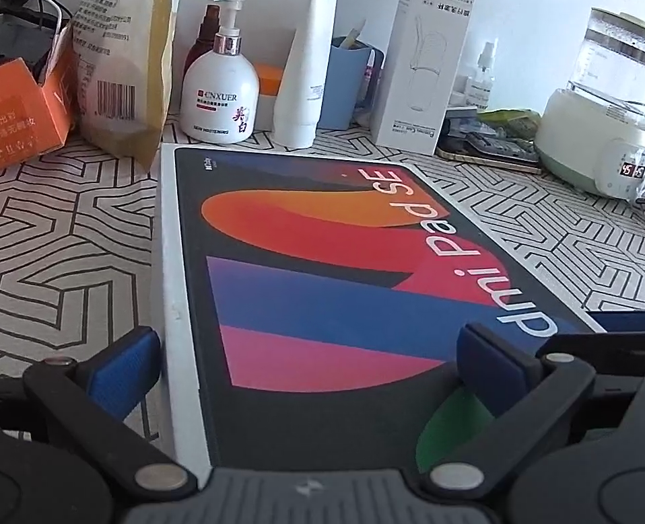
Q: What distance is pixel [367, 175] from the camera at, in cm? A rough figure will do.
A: 28 centimeters.
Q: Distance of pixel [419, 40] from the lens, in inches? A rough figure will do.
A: 19 inches.
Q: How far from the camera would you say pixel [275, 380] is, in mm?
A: 137 millimeters.
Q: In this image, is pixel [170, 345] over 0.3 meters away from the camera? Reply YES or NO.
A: NO.
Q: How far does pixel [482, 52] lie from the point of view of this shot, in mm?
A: 622 millimeters.
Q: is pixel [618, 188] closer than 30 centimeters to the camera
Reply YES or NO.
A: NO.
